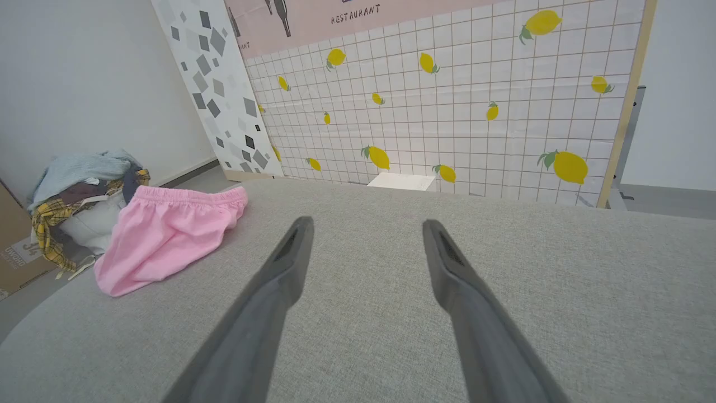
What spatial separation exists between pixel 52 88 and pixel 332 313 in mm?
1834

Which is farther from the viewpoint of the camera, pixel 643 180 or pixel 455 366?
pixel 643 180

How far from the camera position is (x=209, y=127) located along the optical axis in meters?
1.51

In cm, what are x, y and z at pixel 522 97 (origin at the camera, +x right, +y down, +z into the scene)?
(42.3, -26.1, 70.2)

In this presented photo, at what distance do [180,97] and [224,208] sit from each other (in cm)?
171.0

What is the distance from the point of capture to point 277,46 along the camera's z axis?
1.01 meters

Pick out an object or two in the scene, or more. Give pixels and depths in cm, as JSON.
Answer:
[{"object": "garment", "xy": [167, 235], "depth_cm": 35.9}]

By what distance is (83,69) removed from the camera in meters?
1.30

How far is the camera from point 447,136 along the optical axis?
2.808 feet

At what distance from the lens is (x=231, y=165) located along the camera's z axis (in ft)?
5.28

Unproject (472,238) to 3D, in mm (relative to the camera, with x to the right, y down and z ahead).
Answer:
(129, 44, 308)

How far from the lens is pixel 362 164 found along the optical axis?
108.6 cm

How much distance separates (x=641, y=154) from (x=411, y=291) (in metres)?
0.94

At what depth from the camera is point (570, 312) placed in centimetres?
21.2

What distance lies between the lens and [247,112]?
1286 mm

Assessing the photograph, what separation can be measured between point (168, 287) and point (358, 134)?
31.80 inches

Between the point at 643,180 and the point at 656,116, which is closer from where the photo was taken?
the point at 656,116

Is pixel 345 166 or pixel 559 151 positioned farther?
pixel 345 166
